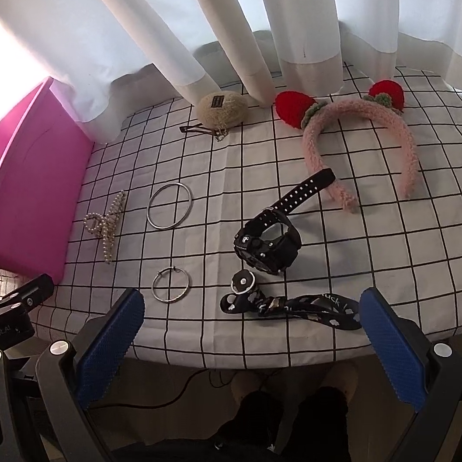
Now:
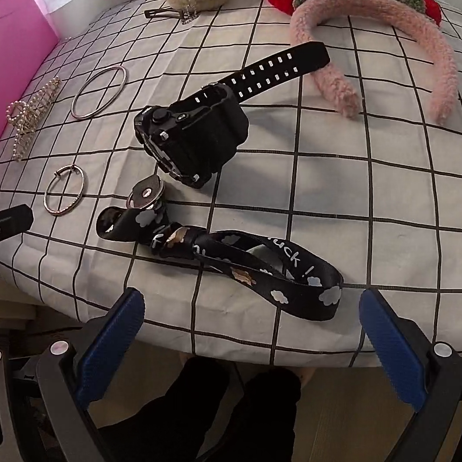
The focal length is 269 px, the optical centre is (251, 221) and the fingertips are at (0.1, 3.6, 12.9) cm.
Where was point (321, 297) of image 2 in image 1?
[354, 318]
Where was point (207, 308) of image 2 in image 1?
[295, 338]
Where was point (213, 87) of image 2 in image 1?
[271, 211]
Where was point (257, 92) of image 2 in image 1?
[295, 206]
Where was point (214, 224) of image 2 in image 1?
[289, 293]
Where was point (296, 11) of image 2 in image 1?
[305, 133]
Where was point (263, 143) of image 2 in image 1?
[305, 239]
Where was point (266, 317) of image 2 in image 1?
[328, 334]
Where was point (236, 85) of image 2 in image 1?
[283, 206]
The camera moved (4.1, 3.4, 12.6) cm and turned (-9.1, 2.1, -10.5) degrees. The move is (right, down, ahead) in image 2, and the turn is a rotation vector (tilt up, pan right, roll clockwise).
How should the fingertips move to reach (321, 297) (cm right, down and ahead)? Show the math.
In image 1: (354, 318)
Lens distortion: too large to triangulate
Depth ≈ 11.6 cm
Right of the camera ≈ 3.2 cm
Down from the camera ≈ 3.5 cm
From the fingertips = (right, down, depth) − fingertips = (3.2, 3.5, 11.6) − (0.1, 3.6, 12.9) = (3.1, -0.1, -1.3) cm
Between the fingers? maybe
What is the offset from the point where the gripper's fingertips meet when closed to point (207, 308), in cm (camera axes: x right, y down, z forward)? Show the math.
In image 1: (295, 338)
Lens distortion: too large to triangulate
Depth ≈ 14.2 cm
Right of the camera ≈ -2.4 cm
Down from the camera ≈ 4.9 cm
From the fingertips = (right, down, depth) − fingertips = (-2.4, 4.9, 14.2) − (0.1, 3.6, 12.9) = (-2.5, 1.3, 1.3) cm
Between the fingers? maybe
